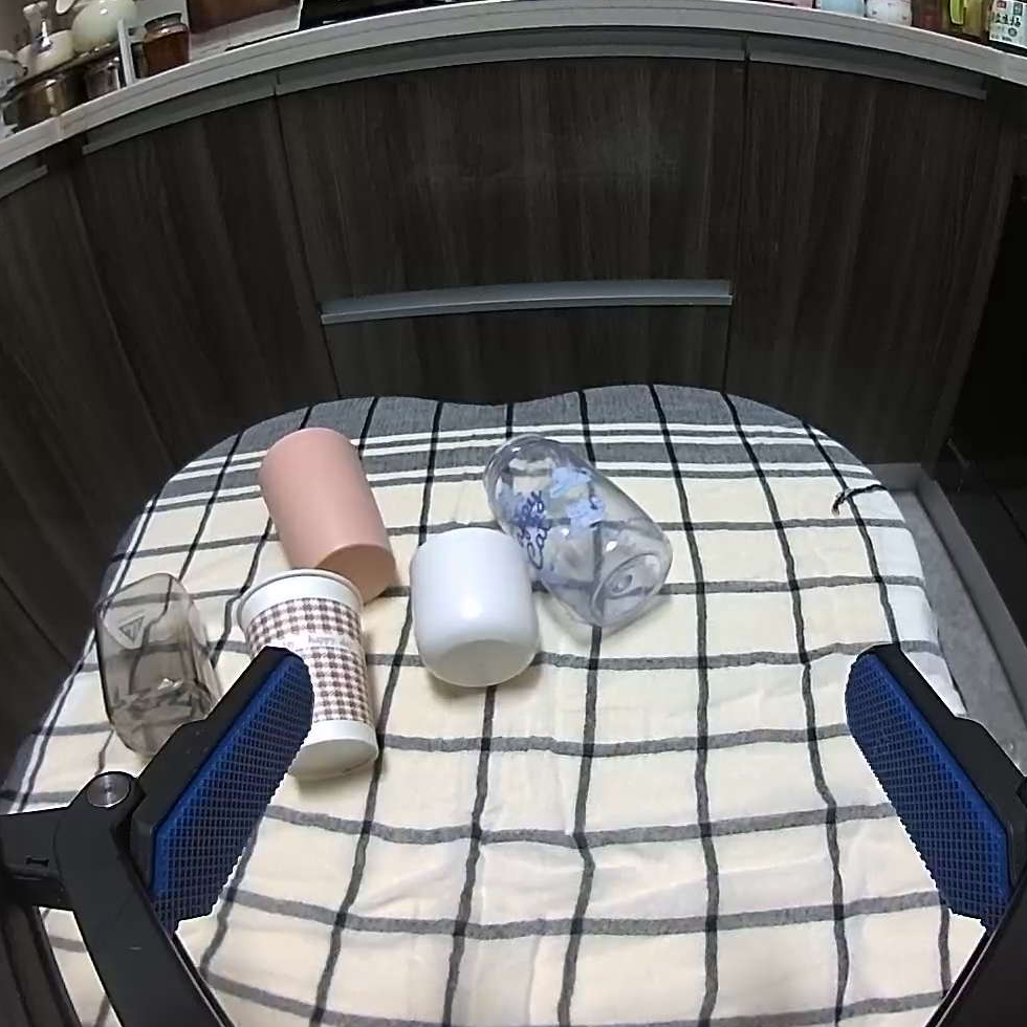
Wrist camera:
### Which way should the paper cup seen at column 304, row 610 slide to reach the farther side edge of the photo, left or right?
Right

### Which image half, right or left, should the arm drop a lid in so it shares a side with the pink cup seen at column 315, row 487?
Left

### To set a cup at the far right of the pair in the image, next to which object should it go, the white cup seen at column 473, row 587 or the paper cup seen at column 304, row 610?
The white cup

